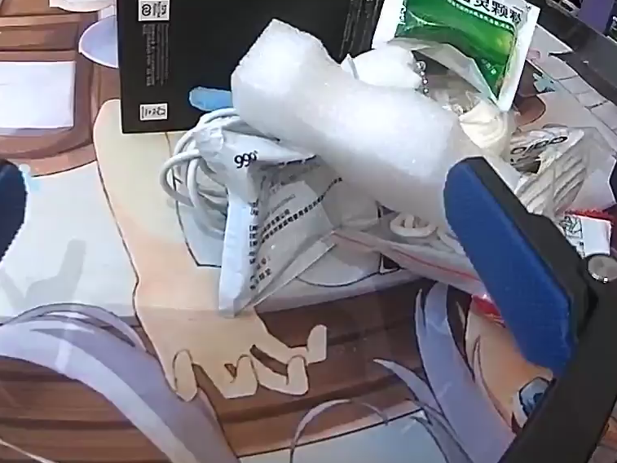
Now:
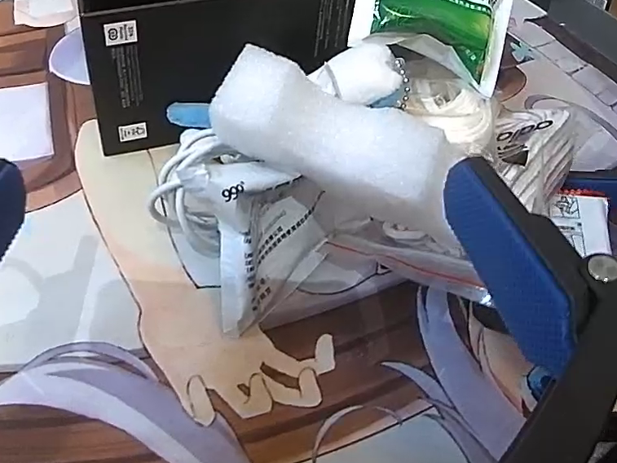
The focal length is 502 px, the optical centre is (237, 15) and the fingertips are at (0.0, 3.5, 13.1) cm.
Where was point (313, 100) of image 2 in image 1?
[333, 78]
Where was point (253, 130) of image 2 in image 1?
[272, 101]
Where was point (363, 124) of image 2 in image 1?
[380, 104]
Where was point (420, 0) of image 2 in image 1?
[446, 10]
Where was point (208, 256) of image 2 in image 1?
[213, 235]
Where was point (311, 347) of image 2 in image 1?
[304, 336]
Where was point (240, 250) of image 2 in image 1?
[246, 222]
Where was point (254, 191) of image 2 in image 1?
[266, 164]
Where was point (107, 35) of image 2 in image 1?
[141, 10]
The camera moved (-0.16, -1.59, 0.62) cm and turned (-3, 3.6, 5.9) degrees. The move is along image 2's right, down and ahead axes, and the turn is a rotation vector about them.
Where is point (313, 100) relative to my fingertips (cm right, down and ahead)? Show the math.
Match in image 1: (333, 78)
Lens distortion: small
Corrected for the turn = (333, 78) rotated by (3, -3.6, -5.9) degrees = (305, 43)
Parallax in y = 43 - 100 = -57 px
Pixels from centre = 43 - 15 = 28 px
Depth = (focal length × move down - pixels from centre × move ahead) / parallax = (502 × (-1.59) - 28 × 0.62) / (-57) = (-798.18 - 17.36) / (-57) = -815.54 / (-57) = 14.3 cm
Right of the camera = (x - centre x) × depth / focal length = (313 - 237) × 14.3 / 502 = 2.2 cm
Down from the camera = (y - centre y) × depth / focal length = (100 - 15) × 14.3 / 502 = 2.4 cm
From the fingertips = (right, down, depth) - fingertips = (2.2, 2.4, 14.3) - (0.0, 3.5, 13.1) = (2.2, -1.1, 1.2) cm
Would the fingertips close on that exact spot? maybe
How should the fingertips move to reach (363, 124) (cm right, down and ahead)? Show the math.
Match in image 1: (380, 104)
Lens distortion: small
Corrected for the turn = (380, 104) rotated by (3, -3.6, -5.9) degrees = (352, 63)
Parallax in y = 63 - 124 = -61 px
Pixels from centre = 63 - 15 = 48 px
Depth = (focal length × move down - pixels from centre × move ahead) / parallax = (502 × (-1.59) - 48 × 0.62) / (-61) = (-798.18 - 29.76) / (-61) = -827.94 / (-61) = 13.6 cm
Right of the camera ≈ 3.5 cm
Down from the camera ≈ 3.1 cm
From the fingertips = (right, down, depth) - fingertips = (3.5, 3.1, 13.6) - (0.0, 3.5, 13.1) = (3.5, -0.4, 0.5) cm
Would the fingertips close on that exact spot? maybe
